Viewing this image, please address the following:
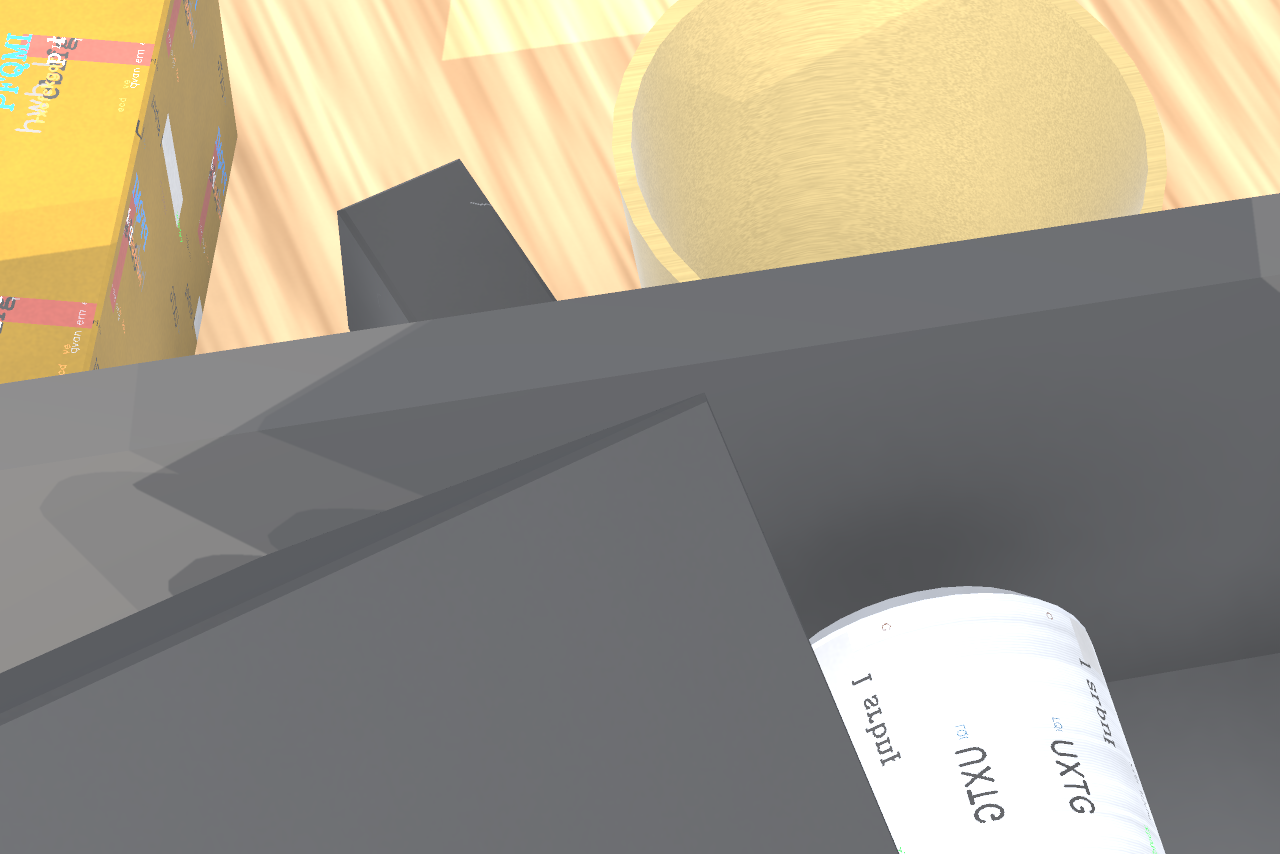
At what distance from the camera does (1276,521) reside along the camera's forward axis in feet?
1.500

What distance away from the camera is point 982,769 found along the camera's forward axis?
396mm

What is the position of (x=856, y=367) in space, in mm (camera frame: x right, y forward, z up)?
(30, 395, 8)

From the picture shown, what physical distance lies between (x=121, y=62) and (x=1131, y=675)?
0.650ft

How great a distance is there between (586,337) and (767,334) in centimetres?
2.4

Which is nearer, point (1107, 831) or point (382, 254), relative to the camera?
point (1107, 831)

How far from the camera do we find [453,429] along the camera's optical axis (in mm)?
387

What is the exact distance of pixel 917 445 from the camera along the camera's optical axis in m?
0.415

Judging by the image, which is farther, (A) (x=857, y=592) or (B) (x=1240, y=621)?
(B) (x=1240, y=621)

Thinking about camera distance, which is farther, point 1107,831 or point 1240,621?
point 1240,621

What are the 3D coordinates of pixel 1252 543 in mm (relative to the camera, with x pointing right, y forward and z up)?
(98, 462, -19)

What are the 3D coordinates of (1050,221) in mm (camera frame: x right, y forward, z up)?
(70, 493, 35)

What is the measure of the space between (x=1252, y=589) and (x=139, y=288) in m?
0.189

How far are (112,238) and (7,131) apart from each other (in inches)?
1.11

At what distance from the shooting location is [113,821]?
0.221 metres

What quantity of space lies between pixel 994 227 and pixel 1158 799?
10.4 cm

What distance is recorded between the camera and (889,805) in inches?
15.65

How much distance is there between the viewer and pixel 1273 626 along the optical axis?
0.489m

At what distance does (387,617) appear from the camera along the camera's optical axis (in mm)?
238

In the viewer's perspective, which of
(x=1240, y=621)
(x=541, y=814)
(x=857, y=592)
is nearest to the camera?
(x=541, y=814)

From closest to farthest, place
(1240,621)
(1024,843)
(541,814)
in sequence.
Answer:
(541,814)
(1024,843)
(1240,621)

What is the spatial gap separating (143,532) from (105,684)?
0.172 meters

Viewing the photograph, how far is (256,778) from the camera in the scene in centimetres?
22.8
